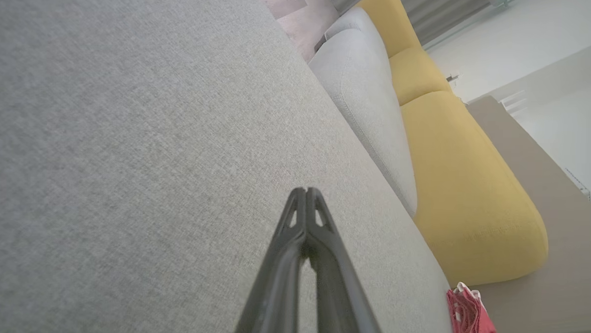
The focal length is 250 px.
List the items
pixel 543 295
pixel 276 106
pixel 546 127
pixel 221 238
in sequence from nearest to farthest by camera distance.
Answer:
pixel 221 238
pixel 276 106
pixel 543 295
pixel 546 127

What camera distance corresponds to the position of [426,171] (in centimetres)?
103.3

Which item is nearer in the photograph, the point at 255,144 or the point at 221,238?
the point at 221,238

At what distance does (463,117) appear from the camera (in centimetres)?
121.8

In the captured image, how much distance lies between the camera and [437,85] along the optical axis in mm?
1606

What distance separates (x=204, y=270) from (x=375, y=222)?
0.25m

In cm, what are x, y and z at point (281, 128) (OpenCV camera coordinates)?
(-1.4, -3.7, 24.4)

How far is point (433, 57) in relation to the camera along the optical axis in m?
2.75

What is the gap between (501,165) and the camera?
34.89 inches

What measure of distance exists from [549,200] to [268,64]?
4.146 feet

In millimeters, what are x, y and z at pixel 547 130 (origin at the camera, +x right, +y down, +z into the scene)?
(1663, -244, 1492)

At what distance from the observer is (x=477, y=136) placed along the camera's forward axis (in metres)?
1.06

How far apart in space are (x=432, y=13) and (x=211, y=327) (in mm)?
4072

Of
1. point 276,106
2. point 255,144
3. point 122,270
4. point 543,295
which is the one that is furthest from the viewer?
point 543,295

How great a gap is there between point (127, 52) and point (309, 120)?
0.626 feet

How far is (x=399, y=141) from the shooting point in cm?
89.9

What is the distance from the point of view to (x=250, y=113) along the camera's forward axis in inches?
8.54

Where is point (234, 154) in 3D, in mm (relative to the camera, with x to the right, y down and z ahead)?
(-46, -9, 185)

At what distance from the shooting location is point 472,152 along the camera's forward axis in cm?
97.1

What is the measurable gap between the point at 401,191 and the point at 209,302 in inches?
29.41

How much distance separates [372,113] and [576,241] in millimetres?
861

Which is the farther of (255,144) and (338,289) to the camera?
(255,144)

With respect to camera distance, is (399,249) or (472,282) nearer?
(399,249)
